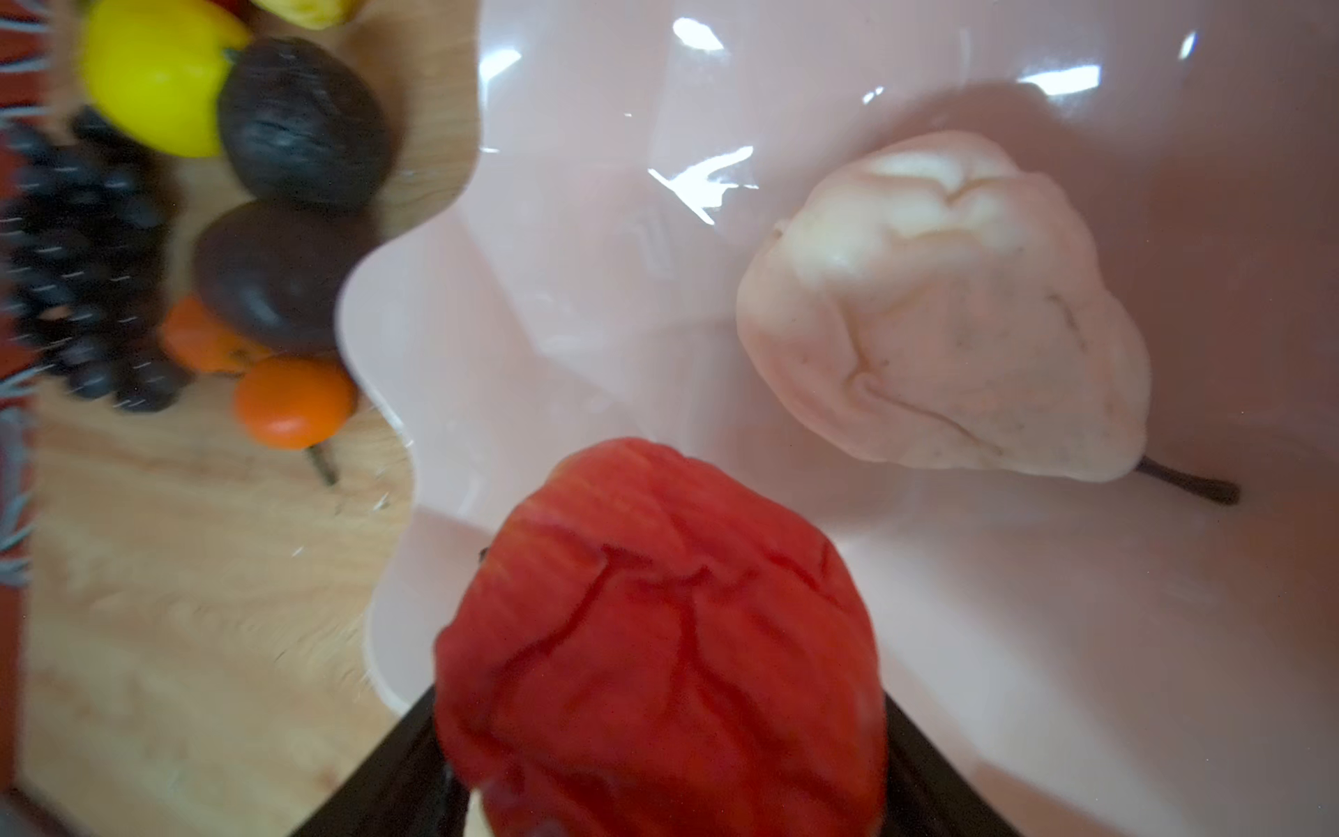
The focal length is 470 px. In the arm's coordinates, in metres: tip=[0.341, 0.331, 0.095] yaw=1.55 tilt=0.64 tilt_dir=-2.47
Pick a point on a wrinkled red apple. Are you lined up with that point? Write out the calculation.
Wrinkled red apple: at (653, 637)
Going straight down, the gripper lands at: (647, 671)
Offset right in the picture ≈ 0.015 m
Offset up in the picture ≈ 0.021 m
Picture right, in the arm's axes = (cos(yaw), sin(yaw)) = (cos(1.55), sin(1.55)) = (0.021, 1.000)
Picture up, in the arm's axes = (-sin(yaw), cos(yaw)) = (-1.000, 0.021)
Move = offset right × picture right + offset up × picture up = 0.015 × (0.021, 1.000) + 0.021 × (-1.000, 0.021) = (-0.021, 0.015) m
Target = tip + move = (0.341, 0.331) + (-0.021, 0.015) = (0.320, 0.346) m
Distance to move = √((-0.021)² + 0.015²) = 0.026 m
Lined up (within 0.02 m)? 0.026 ≥ 0.02, so no
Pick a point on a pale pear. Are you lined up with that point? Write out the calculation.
Pale pear: at (942, 311)
Going straight down, the gripper lands at: (647, 671)
Offset right in the picture ≈ 0.053 m
Offset up in the picture ≈ 0.065 m
Picture right, in the arm's axes = (cos(yaw), sin(yaw)) = (cos(1.55), sin(1.55)) = (0.021, 1.000)
Picture up, in the arm's axes = (-sin(yaw), cos(yaw)) = (-1.000, 0.021)
Move = offset right × picture right + offset up × picture up = 0.053 × (0.021, 1.000) + 0.065 × (-1.000, 0.021) = (-0.064, 0.054) m
Target = tip + move = (0.341, 0.331) + (-0.064, 0.054) = (0.277, 0.385) m
Distance to move = √((-0.064)² + 0.054²) = 0.084 m
Lined up (within 0.02 m)? 0.084 ≥ 0.02, so no
